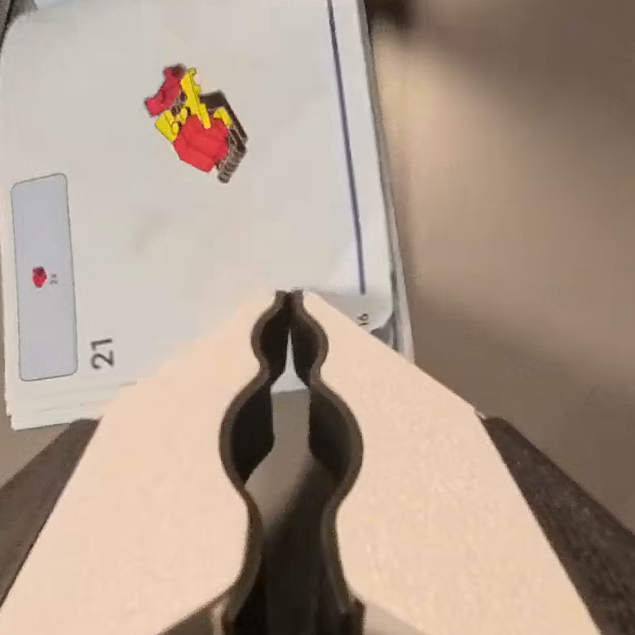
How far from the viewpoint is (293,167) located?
16.8 centimetres

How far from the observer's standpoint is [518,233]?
154 millimetres

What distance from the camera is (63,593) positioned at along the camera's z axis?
68mm

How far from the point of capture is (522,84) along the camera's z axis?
16.9 centimetres

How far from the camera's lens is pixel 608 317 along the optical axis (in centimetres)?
14.2

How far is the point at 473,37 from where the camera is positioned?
177 millimetres

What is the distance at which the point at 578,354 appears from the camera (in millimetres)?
141
